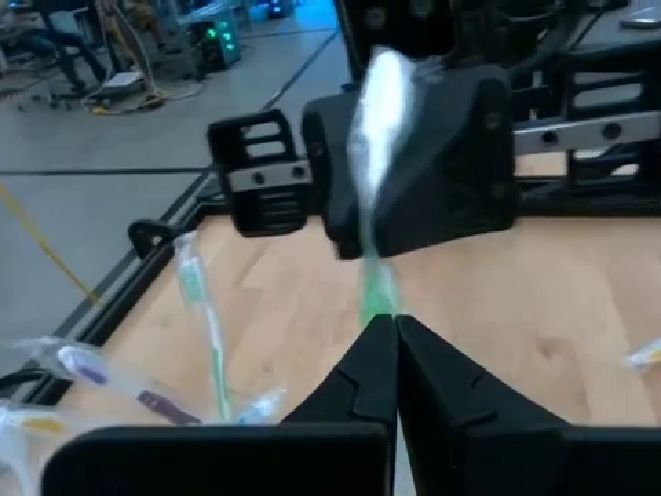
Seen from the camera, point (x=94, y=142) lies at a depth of 353.6cm.
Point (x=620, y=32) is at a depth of 90.2cm.
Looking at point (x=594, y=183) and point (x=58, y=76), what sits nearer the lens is point (x=594, y=183).
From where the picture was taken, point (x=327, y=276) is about 53.2cm away.
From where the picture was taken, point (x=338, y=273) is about 53.1cm away.
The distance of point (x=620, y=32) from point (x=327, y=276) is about 86.3cm.
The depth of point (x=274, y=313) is 49.5cm.
